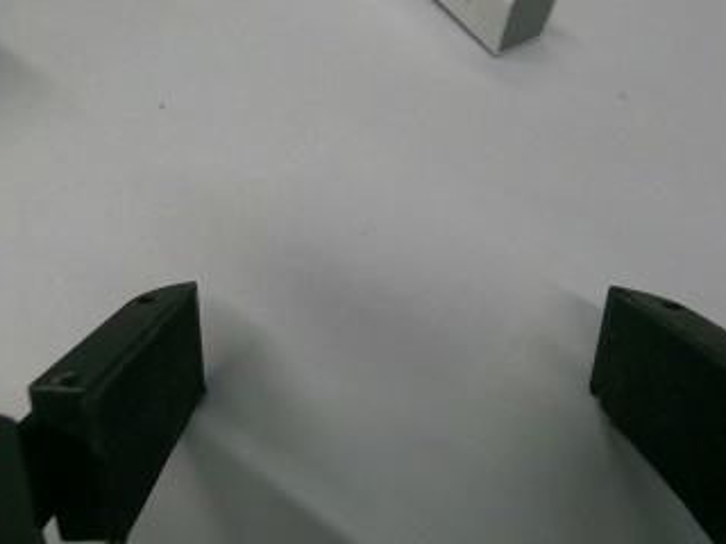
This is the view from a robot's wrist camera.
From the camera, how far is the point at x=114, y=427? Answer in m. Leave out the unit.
0.058

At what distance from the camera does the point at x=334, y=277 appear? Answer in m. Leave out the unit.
0.115

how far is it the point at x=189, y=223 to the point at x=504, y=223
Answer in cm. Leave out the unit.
7.8

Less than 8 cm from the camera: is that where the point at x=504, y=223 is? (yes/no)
No

